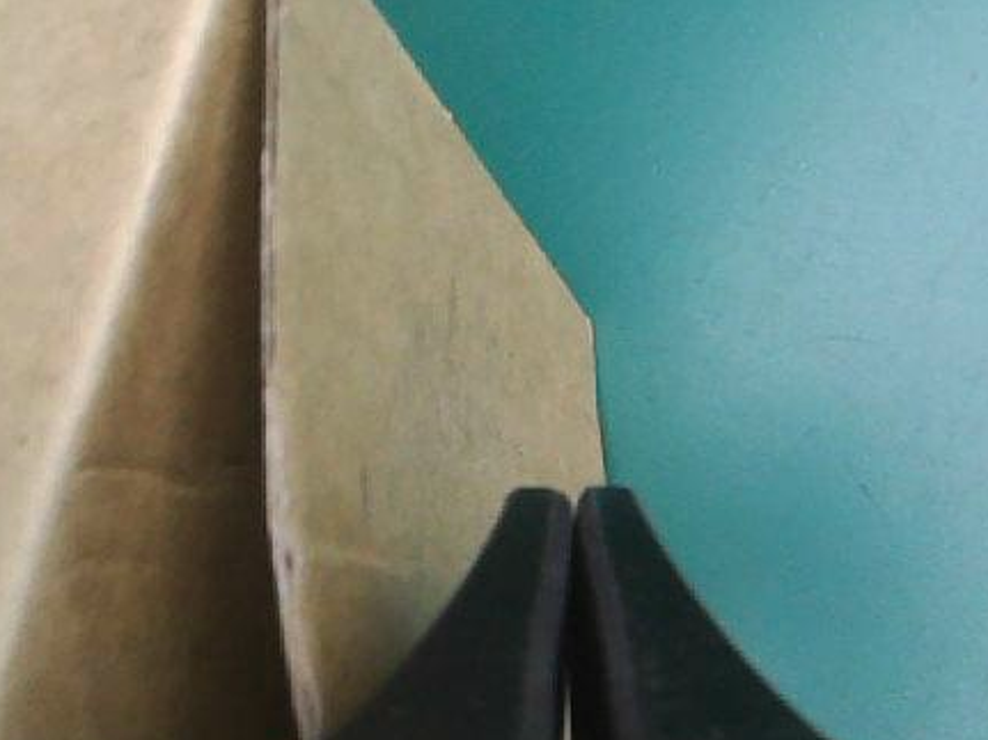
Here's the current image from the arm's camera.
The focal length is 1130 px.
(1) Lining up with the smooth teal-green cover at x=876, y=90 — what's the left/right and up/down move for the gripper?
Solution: Right: 74 mm; up: 18 mm.
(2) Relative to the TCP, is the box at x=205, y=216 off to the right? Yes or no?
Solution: No.
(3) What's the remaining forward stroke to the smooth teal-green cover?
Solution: 166 mm.
